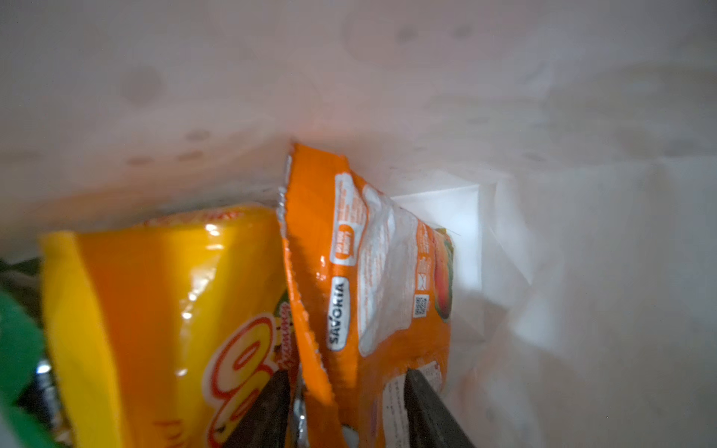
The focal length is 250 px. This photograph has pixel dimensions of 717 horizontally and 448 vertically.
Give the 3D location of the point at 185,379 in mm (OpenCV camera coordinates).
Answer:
(-44, 35, 69)

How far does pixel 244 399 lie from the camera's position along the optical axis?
7.8 centimetres

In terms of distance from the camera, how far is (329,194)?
80mm

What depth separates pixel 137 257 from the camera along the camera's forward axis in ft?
0.218

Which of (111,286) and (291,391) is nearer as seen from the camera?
(111,286)

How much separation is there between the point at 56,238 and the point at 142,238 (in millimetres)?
17

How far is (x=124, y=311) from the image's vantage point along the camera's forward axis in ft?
0.206

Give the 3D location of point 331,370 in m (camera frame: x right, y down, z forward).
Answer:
(-0.004, 0.036, 0.074)

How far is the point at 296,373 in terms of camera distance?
90mm

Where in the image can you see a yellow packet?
(155, 310)

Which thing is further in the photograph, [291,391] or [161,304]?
[291,391]

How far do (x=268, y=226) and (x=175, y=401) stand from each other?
0.050 m

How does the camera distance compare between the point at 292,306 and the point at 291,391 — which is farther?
the point at 291,391

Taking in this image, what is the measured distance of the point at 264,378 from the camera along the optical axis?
8.3 cm

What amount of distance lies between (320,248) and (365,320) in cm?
2.6

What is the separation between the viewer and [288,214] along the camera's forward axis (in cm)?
7.4

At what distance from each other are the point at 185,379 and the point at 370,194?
0.076 meters

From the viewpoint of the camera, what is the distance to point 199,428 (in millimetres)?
69

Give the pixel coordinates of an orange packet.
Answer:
(387, 279)
